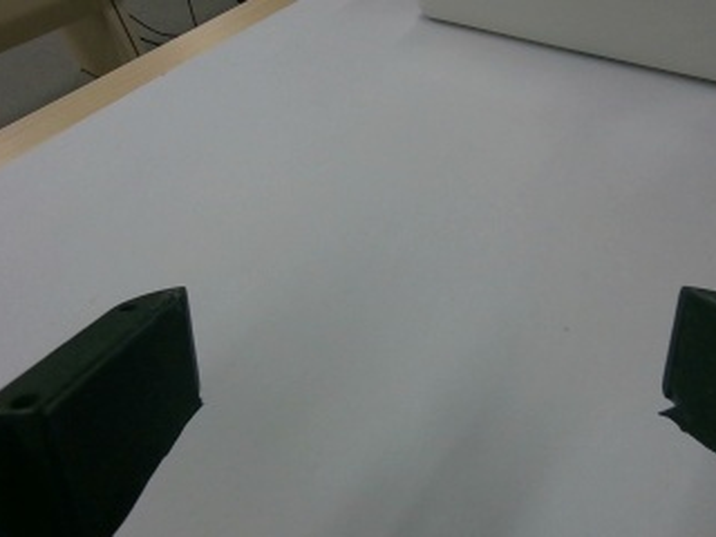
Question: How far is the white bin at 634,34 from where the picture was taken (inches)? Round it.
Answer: 12 inches

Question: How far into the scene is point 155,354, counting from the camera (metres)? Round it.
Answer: 0.08 metres

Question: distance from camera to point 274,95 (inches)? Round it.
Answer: 14 inches

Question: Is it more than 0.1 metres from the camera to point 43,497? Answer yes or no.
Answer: no

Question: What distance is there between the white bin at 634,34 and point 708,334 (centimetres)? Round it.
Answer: 30 centimetres

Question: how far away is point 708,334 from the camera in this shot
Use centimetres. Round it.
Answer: 8 centimetres

